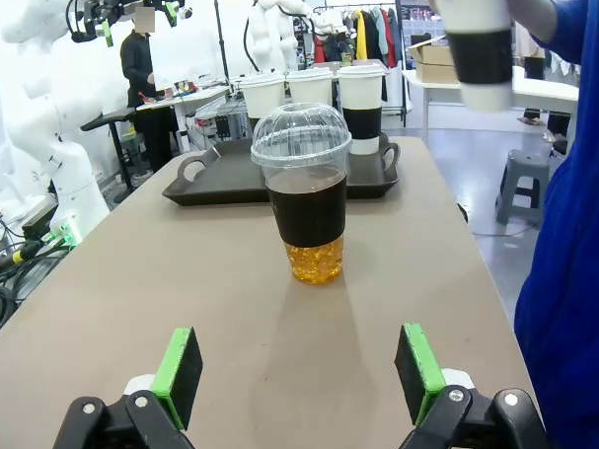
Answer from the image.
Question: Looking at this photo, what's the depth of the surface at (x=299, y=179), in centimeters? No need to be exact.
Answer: 30 centimeters

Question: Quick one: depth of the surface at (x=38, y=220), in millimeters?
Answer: 858 millimeters

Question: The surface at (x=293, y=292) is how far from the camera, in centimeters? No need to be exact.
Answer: 36 centimeters

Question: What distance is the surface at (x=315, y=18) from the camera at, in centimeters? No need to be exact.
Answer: 202 centimeters

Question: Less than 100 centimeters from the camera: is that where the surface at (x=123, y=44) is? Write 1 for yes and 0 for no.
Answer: 0

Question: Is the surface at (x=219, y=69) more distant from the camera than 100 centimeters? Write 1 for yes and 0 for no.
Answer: 1

